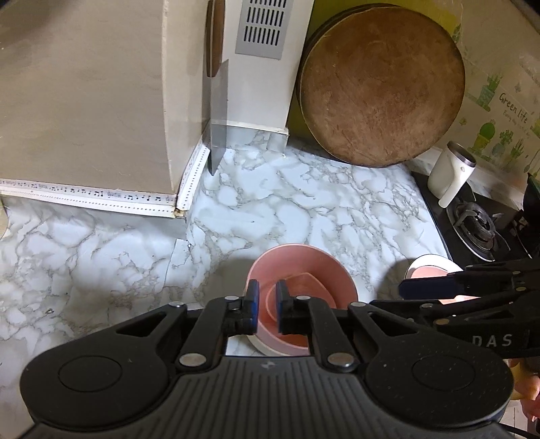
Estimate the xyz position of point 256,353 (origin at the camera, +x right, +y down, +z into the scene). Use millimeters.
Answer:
(-12, 148, 265)

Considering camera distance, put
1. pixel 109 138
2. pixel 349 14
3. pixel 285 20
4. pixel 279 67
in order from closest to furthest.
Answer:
1. pixel 109 138
2. pixel 349 14
3. pixel 285 20
4. pixel 279 67

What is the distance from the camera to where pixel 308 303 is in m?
0.104

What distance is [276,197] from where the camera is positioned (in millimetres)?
436

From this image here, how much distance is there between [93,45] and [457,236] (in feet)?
2.275

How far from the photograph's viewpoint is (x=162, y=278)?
30.4 cm

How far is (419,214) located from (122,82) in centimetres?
57.1

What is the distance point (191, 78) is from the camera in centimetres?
26.3

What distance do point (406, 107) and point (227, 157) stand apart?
38.5cm

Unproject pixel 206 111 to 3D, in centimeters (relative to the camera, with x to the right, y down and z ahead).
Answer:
(-9.6, -17.9, 36.6)

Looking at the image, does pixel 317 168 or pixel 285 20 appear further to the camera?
pixel 317 168

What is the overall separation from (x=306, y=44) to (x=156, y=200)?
14.05 inches

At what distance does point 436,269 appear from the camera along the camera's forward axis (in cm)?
32.8

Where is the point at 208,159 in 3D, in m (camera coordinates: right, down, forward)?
(-0.102, -0.113, 0.423)

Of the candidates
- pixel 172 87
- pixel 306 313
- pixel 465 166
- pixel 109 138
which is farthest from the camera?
pixel 465 166

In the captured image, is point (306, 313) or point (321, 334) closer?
point (321, 334)

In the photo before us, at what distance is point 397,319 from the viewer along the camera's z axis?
7.7 centimetres

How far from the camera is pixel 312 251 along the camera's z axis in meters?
0.255

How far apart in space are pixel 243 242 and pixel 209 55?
0.272m

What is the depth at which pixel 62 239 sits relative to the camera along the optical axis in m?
0.302

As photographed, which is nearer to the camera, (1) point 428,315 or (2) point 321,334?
(2) point 321,334

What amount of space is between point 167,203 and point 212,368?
28.3 cm

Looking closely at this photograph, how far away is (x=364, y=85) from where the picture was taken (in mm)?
388
